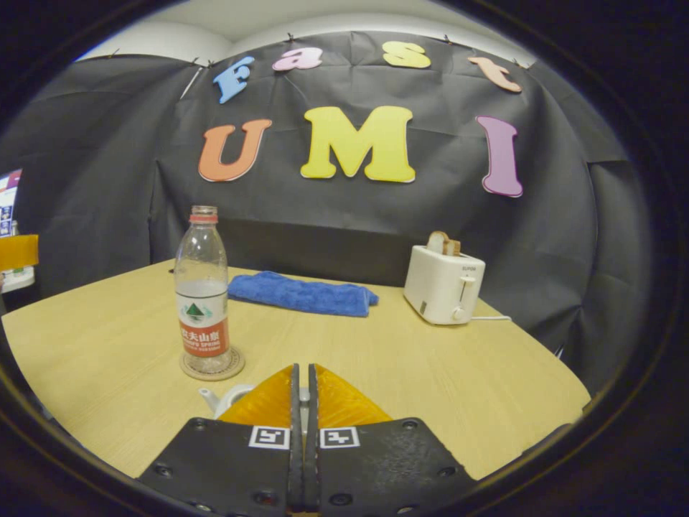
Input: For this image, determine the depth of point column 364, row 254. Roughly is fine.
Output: About 71 cm.
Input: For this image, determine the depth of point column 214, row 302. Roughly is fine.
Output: About 21 cm.
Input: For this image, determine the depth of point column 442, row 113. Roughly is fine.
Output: About 56 cm.
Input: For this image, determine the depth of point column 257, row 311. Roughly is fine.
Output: About 46 cm.
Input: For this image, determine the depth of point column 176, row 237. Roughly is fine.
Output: About 78 cm.
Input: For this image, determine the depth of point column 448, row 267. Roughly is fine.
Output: About 45 cm.
